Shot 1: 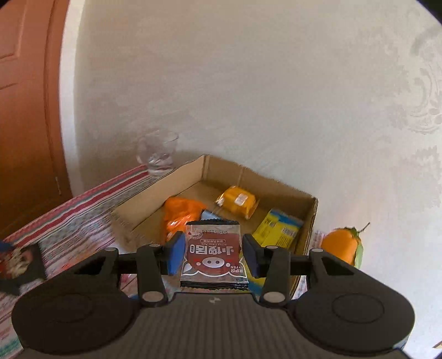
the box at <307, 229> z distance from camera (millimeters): 298
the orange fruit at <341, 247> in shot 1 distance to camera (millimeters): 286
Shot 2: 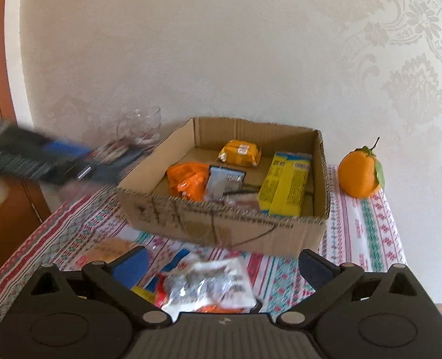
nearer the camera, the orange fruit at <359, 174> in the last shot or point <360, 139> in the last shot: orange fruit at <359, 174> in the last shot
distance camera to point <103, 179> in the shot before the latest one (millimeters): 763
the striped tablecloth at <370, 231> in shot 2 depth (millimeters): 288
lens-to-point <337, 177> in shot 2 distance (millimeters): 410
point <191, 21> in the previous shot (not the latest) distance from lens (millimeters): 339
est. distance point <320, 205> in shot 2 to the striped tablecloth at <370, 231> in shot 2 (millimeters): 114
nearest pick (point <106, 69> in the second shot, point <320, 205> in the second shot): point <320, 205> in the second shot
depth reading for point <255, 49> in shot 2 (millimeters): 380
